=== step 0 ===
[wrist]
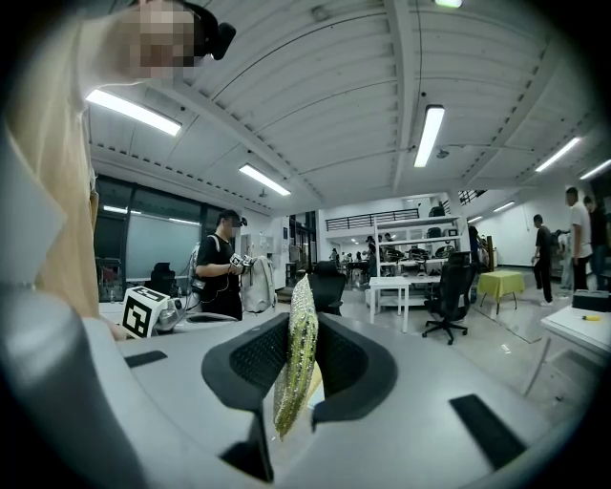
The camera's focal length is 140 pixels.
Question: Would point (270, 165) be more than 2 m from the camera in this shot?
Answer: yes

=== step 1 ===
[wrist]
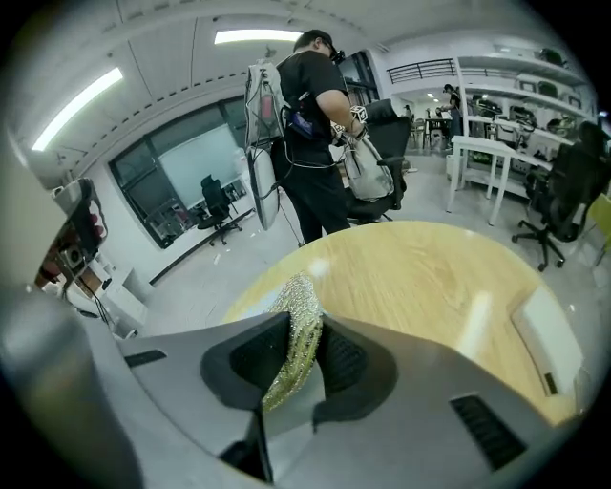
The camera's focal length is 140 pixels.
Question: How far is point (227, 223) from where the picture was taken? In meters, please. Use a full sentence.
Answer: The distance from the camera to point (227, 223) comes out to 2.88 m.

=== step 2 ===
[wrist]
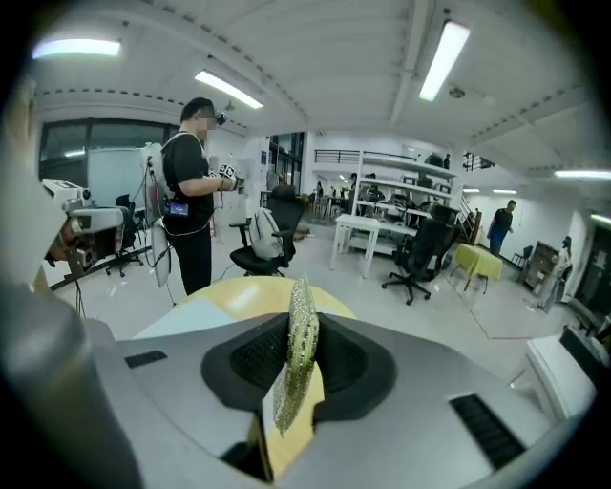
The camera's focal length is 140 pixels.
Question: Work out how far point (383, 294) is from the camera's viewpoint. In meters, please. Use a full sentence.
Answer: The depth of point (383, 294) is 1.74 m.

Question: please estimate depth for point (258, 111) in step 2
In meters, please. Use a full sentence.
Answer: Point (258, 111) in step 2 appears at a camera distance of 2.78 m.

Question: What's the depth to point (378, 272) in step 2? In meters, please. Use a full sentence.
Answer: The estimated depth of point (378, 272) in step 2 from the camera is 2.30 m.

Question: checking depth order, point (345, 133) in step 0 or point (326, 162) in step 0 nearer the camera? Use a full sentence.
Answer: Looking at point (345, 133) in step 0 and point (326, 162) in step 0, the camera sits closer to point (345, 133) in step 0.

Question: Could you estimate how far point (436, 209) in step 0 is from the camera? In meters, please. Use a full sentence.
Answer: The camera is separated from point (436, 209) in step 0 by 2.58 m.

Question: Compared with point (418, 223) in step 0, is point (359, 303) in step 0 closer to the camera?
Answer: no

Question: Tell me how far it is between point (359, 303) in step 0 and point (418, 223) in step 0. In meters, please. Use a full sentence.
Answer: The vector from point (359, 303) in step 0 to point (418, 223) in step 0 has a length of 2.49 m.

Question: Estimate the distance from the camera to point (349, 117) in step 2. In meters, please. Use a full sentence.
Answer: The z-distance from the camera to point (349, 117) in step 2 is 2.80 m.

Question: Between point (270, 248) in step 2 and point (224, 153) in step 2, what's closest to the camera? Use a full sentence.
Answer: Between point (270, 248) in step 2 and point (224, 153) in step 2, the one closer to the camera is point (270, 248) in step 2.

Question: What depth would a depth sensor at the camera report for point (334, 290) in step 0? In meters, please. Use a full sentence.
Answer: The camera sees point (334, 290) in step 0 at a depth of 1.76 m.

